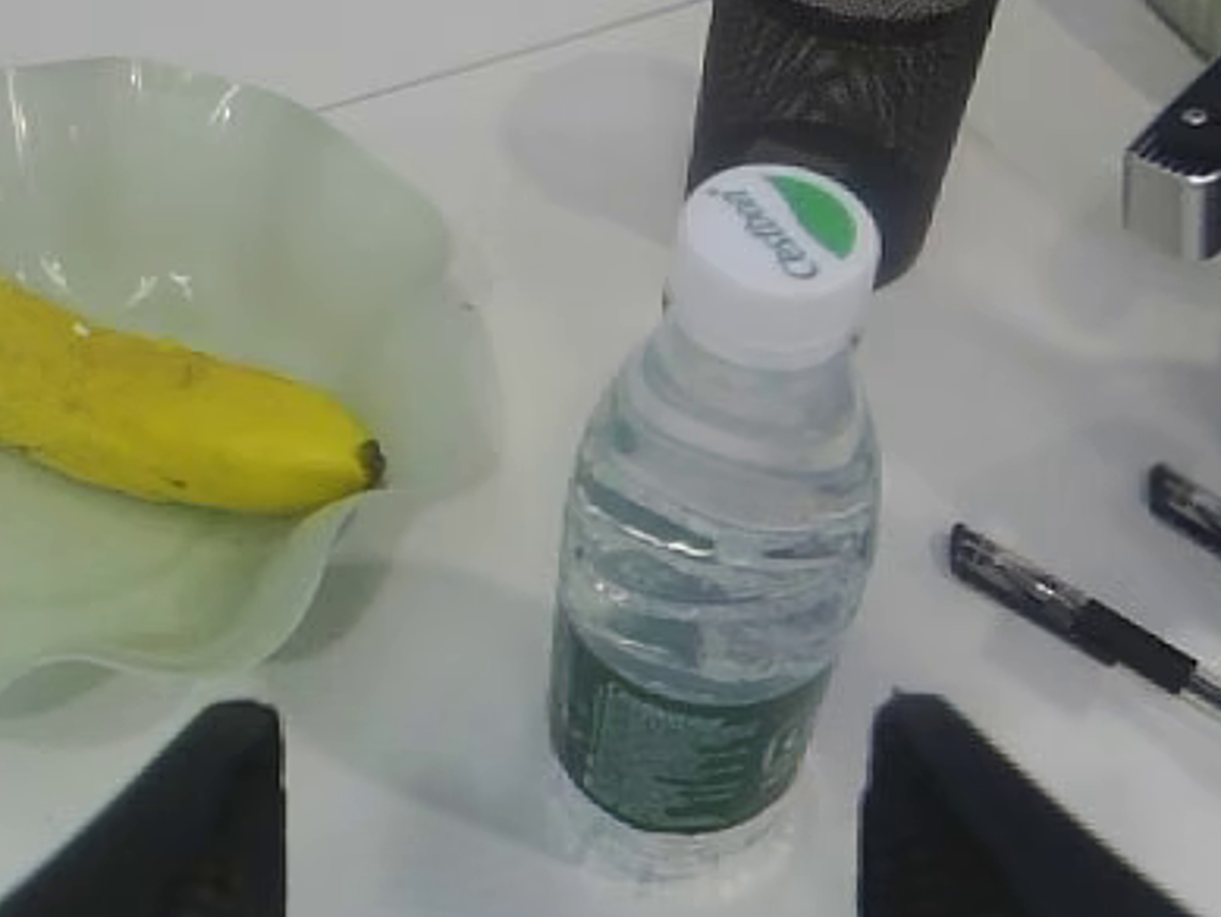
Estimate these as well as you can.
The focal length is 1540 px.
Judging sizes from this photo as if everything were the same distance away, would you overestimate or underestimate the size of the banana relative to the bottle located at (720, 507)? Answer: Underestimate.
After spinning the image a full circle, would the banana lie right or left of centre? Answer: Left.
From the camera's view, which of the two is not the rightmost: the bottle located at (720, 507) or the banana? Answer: The banana.
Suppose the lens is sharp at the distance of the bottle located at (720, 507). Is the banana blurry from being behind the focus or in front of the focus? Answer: Behind the focus.
